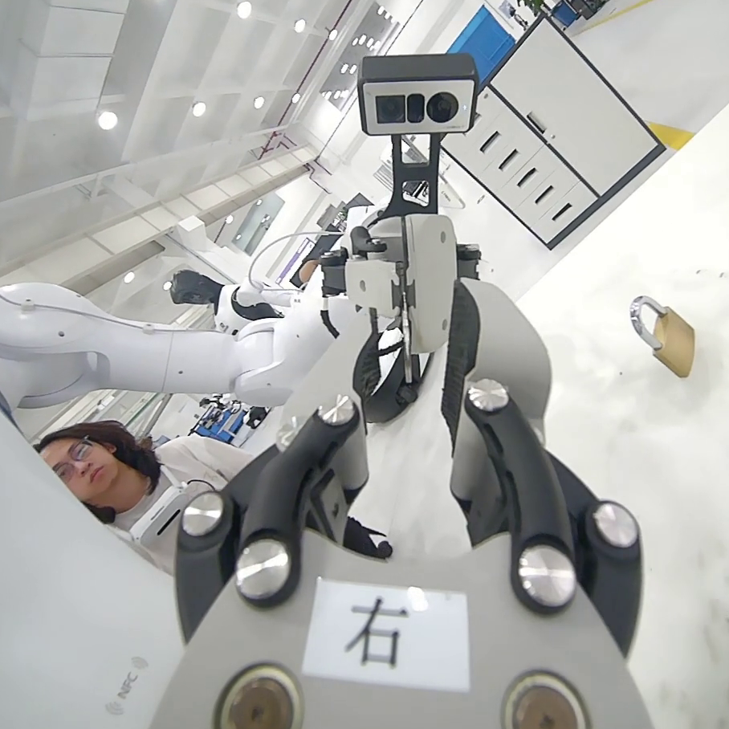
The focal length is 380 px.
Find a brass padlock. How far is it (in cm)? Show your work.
Pixel: (667, 340)
Edges: (631, 304), (693, 359)
Apparent span = √((693 − 631)² + (359 − 304)²) = 83 px
Physical span ≈ 6.3 cm
Distance = focal length × physical span / apparent span = 380 × 6.3 / 83 = 28.8 cm
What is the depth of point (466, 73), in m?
0.20
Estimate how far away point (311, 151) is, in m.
6.10
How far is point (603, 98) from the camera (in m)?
1.77
